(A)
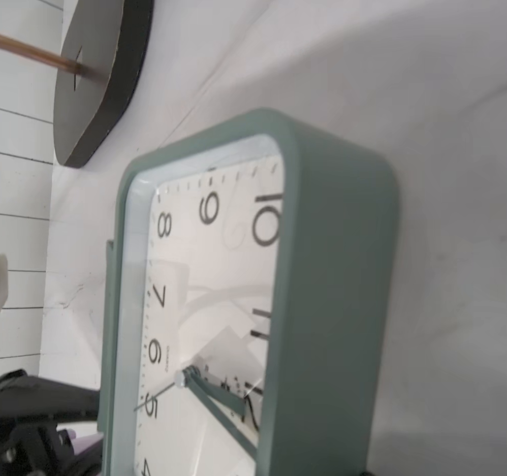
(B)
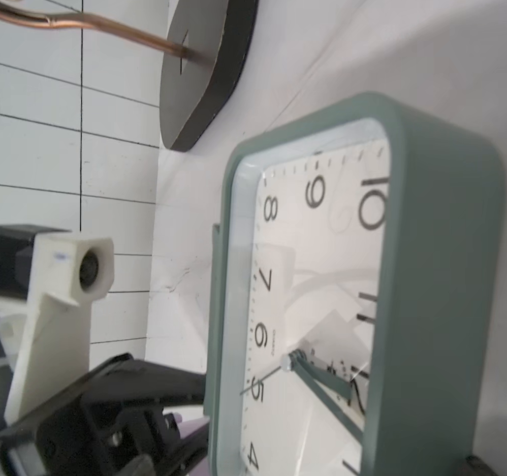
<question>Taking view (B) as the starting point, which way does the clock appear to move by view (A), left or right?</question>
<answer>left</answer>
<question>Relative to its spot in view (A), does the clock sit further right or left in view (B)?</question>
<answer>right</answer>
